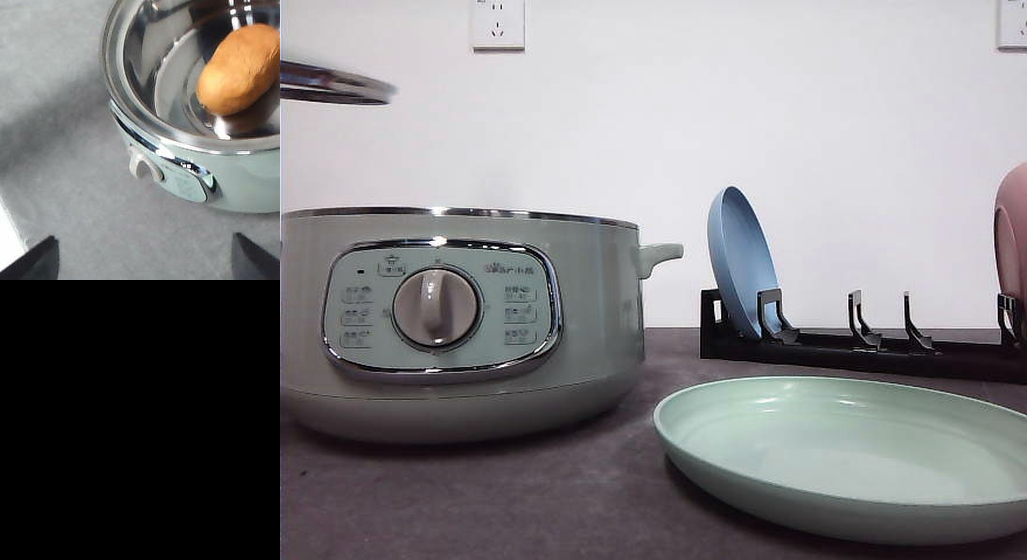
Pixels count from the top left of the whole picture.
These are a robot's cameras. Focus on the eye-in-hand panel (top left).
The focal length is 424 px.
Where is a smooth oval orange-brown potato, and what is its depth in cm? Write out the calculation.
Position in the image: (241, 68)
Endpoints: (203, 106), (278, 32)
Size in the image = √((278 − 203)² + (106 − 32)²) = 105 px
Actual size ≈ 8.9 cm
Distance from the camera = focal length × actual size ÷ size in the image = 424 × 8.9 ÷ 105 = 35.9 cm
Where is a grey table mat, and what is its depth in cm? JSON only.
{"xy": [70, 159], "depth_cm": 48.3}
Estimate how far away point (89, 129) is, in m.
0.494
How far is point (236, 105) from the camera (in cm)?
36.7
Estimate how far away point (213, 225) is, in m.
0.401
